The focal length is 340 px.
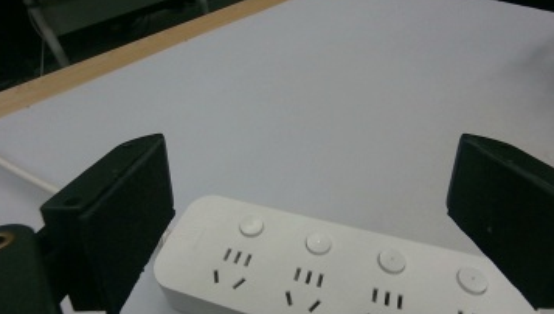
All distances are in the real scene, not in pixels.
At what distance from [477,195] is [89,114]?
0.374 metres

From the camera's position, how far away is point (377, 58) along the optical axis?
0.416 meters

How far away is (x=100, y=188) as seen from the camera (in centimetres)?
7.1

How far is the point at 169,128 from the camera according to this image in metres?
0.336

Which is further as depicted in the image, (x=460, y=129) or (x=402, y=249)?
(x=460, y=129)

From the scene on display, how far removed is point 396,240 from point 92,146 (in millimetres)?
280

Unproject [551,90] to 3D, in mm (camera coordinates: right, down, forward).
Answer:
(289, -70, 345)

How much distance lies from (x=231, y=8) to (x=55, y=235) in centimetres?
59.0

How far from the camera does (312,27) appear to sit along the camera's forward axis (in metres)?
0.496

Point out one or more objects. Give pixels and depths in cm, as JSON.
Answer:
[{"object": "power strip", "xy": [346, 286], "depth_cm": 17.8}]

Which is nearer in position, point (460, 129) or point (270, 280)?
point (270, 280)

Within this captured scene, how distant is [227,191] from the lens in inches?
10.71

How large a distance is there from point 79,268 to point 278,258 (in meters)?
0.136

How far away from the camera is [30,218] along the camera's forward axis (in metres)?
0.262

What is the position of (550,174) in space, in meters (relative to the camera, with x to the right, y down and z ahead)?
(0.060, 0.004, 0.072)

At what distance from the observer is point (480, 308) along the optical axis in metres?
0.165

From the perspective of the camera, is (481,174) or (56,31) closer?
(481,174)

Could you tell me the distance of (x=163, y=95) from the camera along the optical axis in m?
0.380
